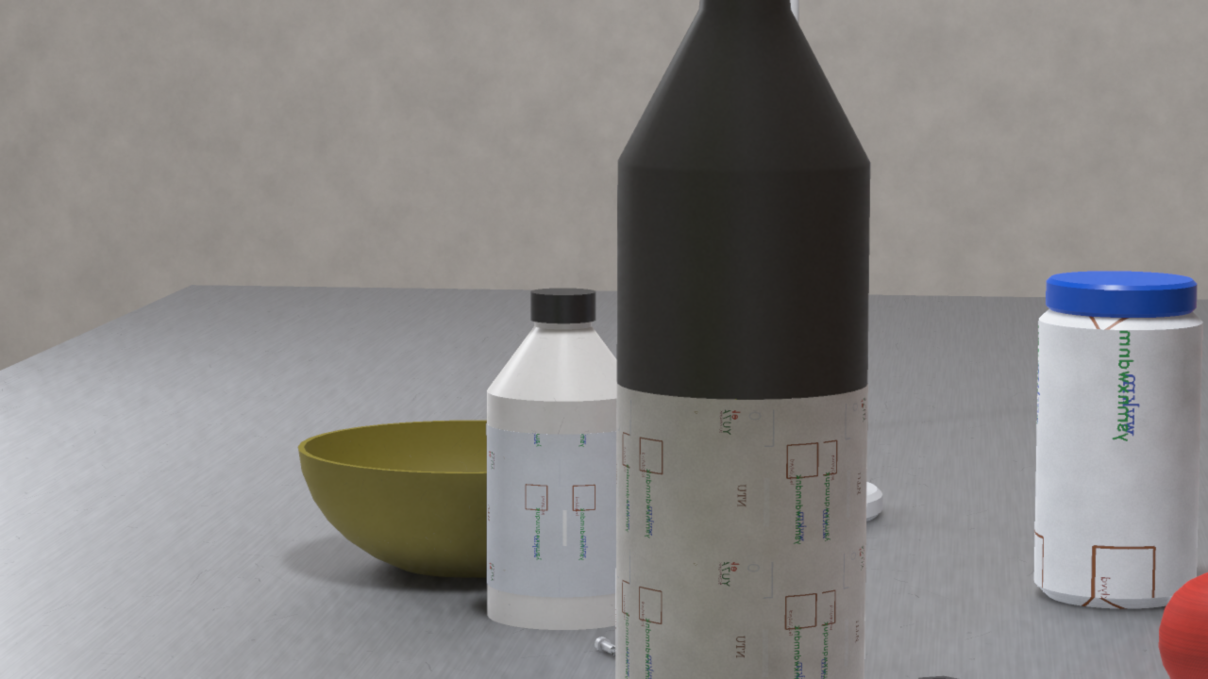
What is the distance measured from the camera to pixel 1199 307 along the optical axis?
2767 millimetres

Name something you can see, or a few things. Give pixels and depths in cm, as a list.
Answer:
- jar (1117, 438): 151.5 cm

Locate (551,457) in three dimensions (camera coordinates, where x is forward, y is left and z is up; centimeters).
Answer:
(147.1, 2.3, -5.3)

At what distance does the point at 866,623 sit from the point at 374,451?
1.038 feet

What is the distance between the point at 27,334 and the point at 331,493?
2841 millimetres

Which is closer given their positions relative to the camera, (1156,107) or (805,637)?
(805,637)

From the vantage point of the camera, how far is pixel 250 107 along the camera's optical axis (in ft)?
13.784

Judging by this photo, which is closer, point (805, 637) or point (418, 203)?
point (805, 637)

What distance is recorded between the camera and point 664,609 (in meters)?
1.130

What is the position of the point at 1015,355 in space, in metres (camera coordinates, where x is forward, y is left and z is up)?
(2.454, -0.306, -0.012)

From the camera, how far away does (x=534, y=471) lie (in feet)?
4.835

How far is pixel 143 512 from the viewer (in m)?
1.778

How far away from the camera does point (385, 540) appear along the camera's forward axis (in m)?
1.577

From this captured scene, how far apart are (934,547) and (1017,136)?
2.229 metres

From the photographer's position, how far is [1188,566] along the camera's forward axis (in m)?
1.537

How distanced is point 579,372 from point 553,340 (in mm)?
20

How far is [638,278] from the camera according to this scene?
44.34 inches

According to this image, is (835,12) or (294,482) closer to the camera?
(294,482)
